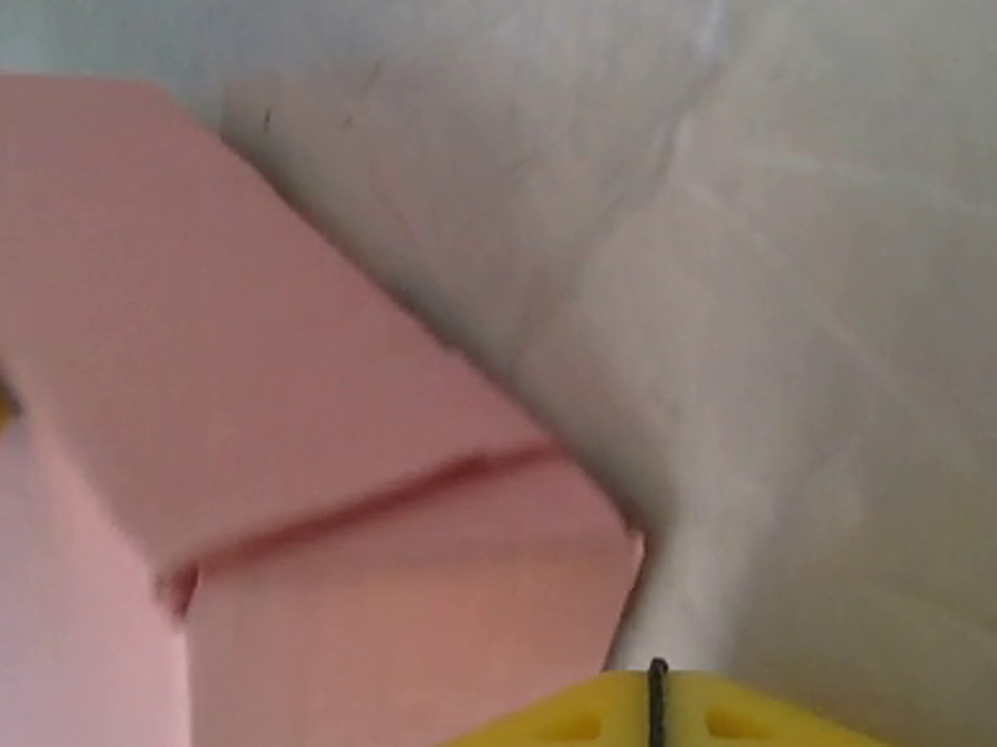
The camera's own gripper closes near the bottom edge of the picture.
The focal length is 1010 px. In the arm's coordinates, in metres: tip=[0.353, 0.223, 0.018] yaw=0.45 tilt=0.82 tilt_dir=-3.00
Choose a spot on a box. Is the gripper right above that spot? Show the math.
Box: at (217, 394)
Where the gripper would land: (711, 692)
Error right in the image ≈ -0.034 m
Error up in the image ≈ 0.030 m
Image right, in the arm's axes = (cos(yaw), sin(yaw)) = (cos(0.45), sin(0.45)) = (0.900, 0.435)
Image up, in the arm's axes = (-sin(yaw), cos(yaw)) = (-0.435, 0.900)
Move = error right × image right + error up × image up = -0.034 × (0.900, 0.435) + 0.030 × (-0.435, 0.900) = (-0.044, 0.012) m
New position = tip + move = (0.353, 0.223) + (-0.044, 0.012) = (0.309, 0.235) m
Distance to move = √((-0.044)² + 0.012²) = 0.046 m
Lined up (within 0.02 m)? 0.046 ≥ 0.02, so no
